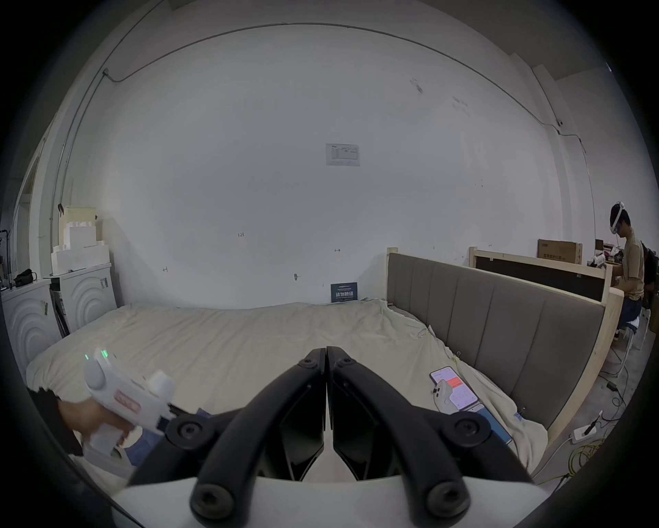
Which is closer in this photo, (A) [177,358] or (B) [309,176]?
(A) [177,358]

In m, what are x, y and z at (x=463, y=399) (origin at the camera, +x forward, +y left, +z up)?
(0.345, -0.346, -0.349)

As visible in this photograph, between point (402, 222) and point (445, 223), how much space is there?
1.307 ft

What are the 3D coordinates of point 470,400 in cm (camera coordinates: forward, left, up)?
(33.4, -36.3, -35.1)

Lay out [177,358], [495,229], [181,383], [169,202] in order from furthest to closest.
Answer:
[495,229] > [169,202] > [177,358] > [181,383]

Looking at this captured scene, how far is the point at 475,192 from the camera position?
132.7 cm

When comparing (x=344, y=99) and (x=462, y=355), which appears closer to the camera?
(x=462, y=355)

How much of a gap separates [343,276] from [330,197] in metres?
0.514

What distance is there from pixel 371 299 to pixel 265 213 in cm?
86.7

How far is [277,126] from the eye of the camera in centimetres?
107.2

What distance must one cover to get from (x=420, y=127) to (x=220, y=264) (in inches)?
70.74

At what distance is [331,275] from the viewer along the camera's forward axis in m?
1.260

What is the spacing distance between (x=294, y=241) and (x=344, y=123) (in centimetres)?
89.5

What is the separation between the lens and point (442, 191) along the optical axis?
50.65 inches

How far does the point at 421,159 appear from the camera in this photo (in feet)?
4.038

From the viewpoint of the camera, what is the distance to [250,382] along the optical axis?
0.493 metres

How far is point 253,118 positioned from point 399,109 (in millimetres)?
1101

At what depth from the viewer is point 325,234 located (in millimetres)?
1220

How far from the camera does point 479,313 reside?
452 millimetres

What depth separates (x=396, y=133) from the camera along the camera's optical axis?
1.179m

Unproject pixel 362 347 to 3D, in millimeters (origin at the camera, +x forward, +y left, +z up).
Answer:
(678, -122, -306)

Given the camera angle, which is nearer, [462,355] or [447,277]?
[462,355]

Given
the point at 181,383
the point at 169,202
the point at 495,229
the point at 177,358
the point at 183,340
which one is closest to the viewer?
the point at 181,383
